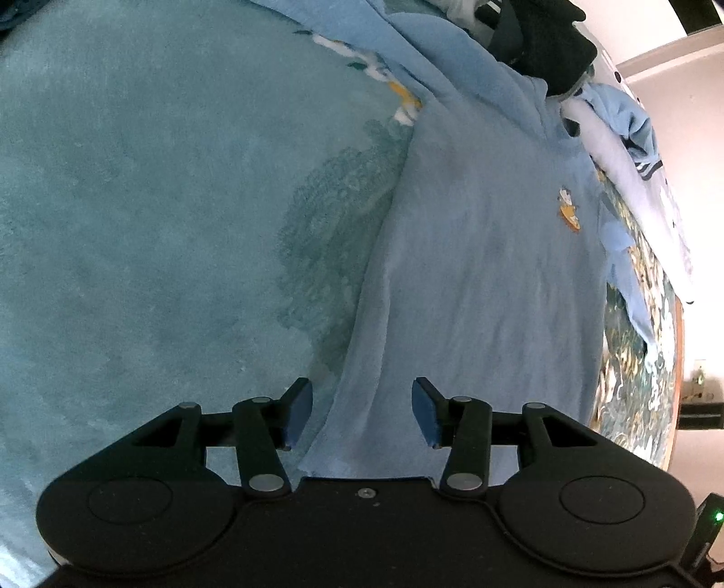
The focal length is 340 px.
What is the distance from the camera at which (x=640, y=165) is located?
424mm

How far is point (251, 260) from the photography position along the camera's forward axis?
0.169m

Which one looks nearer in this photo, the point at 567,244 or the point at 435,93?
the point at 435,93

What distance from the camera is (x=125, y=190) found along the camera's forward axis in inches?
5.35

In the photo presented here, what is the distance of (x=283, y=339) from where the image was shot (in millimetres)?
172

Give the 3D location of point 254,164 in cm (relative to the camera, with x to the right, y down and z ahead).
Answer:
(-6.4, -7.8, 17.4)

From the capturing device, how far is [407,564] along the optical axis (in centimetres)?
4.0

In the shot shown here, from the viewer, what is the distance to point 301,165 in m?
0.189

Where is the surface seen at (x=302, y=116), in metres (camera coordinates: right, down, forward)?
(-0.042, -0.120, 0.193)

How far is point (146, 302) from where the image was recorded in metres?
0.139

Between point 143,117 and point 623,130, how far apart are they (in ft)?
2.162

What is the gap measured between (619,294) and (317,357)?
459 mm

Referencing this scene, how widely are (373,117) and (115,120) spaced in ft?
0.574

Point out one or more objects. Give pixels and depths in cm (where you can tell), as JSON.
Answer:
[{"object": "light blue T-shirt", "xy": [479, 253], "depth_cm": 25.1}, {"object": "small orange chest emblem", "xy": [567, 210], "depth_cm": 33.2}, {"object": "black garment", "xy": [551, 40], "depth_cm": 26.2}, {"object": "wall", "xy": [697, 180]}]

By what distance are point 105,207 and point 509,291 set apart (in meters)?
0.286

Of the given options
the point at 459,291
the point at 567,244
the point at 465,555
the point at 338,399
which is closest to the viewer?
the point at 465,555

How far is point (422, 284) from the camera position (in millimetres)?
221

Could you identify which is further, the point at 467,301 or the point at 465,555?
the point at 467,301
